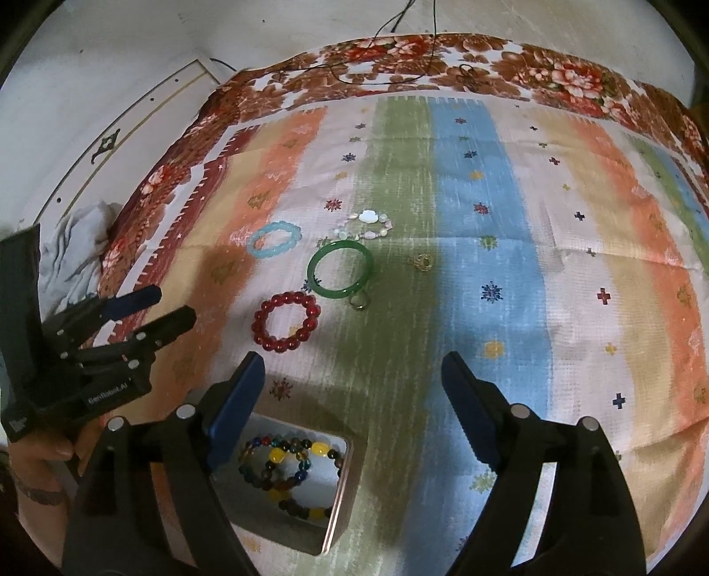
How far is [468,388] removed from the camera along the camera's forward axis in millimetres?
91

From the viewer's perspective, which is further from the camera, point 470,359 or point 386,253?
point 386,253

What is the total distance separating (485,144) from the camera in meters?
0.36

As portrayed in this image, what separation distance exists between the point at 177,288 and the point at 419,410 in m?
0.36

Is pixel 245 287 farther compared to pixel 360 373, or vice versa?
pixel 245 287

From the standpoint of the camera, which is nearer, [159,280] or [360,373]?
[360,373]

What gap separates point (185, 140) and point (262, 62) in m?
0.50

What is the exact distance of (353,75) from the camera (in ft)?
1.94

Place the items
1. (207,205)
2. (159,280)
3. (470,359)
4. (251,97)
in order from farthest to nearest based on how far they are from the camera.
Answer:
(251,97) > (207,205) > (159,280) > (470,359)

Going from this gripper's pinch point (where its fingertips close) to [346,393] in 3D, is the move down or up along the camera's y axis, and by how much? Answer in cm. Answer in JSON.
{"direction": "down", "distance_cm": 5.8}

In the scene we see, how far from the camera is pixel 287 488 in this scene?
18.7 centimetres

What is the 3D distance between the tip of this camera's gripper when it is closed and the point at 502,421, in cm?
7.5

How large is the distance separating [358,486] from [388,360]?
0.12 metres

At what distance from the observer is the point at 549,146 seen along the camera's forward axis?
0.33 meters

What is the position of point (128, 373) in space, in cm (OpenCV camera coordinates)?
(-11.7, 4.5, 10.0)

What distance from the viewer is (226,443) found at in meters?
0.07

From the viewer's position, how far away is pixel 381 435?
20.3 cm

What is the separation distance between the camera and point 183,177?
52.9 centimetres

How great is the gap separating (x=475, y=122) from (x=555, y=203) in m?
0.23

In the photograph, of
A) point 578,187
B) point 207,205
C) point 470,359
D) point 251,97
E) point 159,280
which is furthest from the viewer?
point 251,97

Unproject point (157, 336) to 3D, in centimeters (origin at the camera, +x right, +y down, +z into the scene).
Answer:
(-12.3, 3.1, 13.6)

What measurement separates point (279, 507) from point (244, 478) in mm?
46

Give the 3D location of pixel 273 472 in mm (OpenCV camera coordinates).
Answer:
(-73, 168, 197)

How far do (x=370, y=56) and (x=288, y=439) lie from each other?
3.157 feet

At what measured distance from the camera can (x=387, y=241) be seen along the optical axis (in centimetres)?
30.3

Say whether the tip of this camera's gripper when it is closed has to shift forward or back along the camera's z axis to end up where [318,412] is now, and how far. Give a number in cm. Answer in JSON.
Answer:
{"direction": "forward", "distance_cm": 9.5}

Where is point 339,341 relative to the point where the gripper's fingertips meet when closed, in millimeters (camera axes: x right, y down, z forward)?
(-15, 16, 127)
